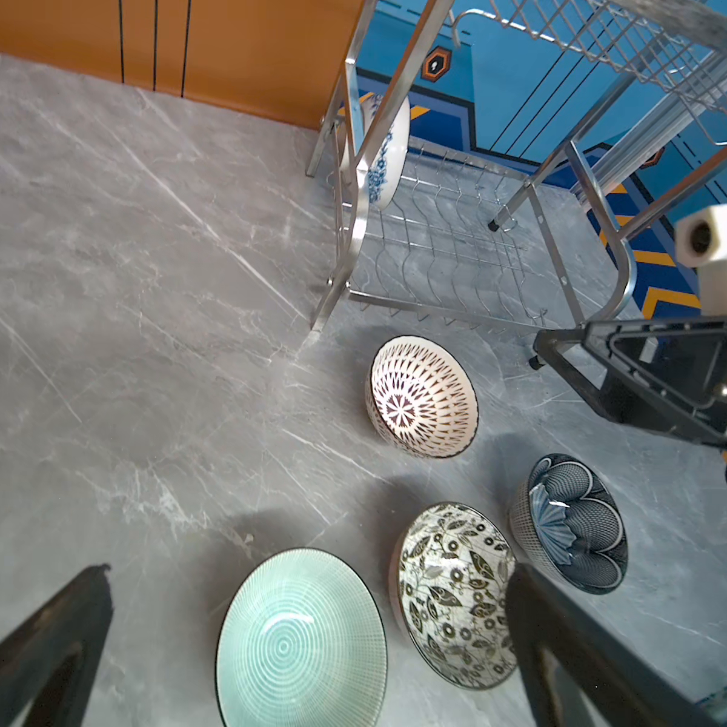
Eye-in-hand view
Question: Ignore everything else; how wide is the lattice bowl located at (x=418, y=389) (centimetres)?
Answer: About 10.8 cm, judging by the image.

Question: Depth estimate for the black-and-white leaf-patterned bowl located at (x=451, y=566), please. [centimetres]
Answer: Estimated at 35.5 cm.

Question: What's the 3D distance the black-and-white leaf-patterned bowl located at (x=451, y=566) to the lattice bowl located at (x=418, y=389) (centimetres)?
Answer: Straight line: 15.4 cm.

